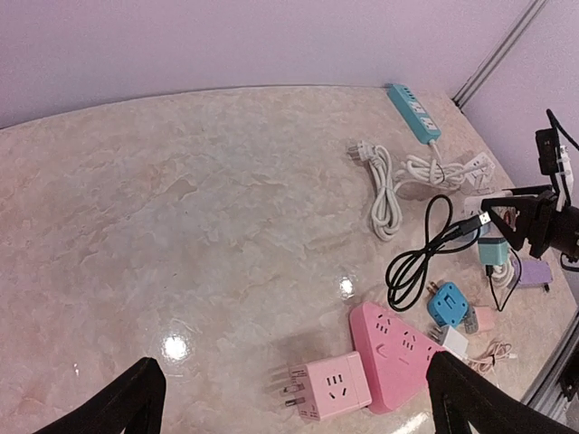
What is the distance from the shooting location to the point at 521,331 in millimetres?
454

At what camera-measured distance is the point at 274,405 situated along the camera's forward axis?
0.984 feet

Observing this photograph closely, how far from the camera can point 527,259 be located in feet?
1.82

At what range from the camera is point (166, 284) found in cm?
33.3

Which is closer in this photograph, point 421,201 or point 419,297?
point 419,297

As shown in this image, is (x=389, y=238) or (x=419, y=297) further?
(x=389, y=238)

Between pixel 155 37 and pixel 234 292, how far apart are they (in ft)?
1.21

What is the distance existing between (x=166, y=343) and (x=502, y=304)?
0.54 meters

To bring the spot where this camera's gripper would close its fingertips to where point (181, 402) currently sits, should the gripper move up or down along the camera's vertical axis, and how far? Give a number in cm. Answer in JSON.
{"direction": "down", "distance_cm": 13.7}

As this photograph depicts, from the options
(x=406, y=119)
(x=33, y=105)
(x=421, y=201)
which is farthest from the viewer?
(x=406, y=119)

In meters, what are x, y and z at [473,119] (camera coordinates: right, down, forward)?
(0.558, -0.298, 0.835)

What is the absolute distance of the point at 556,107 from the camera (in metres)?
0.58

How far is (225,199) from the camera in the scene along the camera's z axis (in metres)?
0.41

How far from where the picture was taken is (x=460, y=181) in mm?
590

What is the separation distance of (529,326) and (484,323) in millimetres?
183

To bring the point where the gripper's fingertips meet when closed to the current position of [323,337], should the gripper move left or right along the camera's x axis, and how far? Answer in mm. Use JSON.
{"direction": "right", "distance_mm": 37}

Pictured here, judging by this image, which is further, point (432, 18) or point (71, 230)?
point (432, 18)

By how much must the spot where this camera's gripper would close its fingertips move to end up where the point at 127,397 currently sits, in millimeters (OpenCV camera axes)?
(-46, -1, -23)

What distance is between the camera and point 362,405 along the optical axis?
0.27 metres

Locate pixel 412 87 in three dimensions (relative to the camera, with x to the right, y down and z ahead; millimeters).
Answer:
(311, -333, 732)

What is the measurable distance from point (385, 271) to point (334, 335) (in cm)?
12.5

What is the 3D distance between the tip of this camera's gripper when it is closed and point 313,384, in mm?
204

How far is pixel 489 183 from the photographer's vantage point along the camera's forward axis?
634mm

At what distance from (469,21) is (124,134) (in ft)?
2.46

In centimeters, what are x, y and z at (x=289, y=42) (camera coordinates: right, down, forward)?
(-0.2, -29.8, 49.0)

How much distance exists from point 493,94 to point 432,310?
2.328ft

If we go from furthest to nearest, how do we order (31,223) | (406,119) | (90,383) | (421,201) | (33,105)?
(406,119), (421,201), (33,105), (31,223), (90,383)
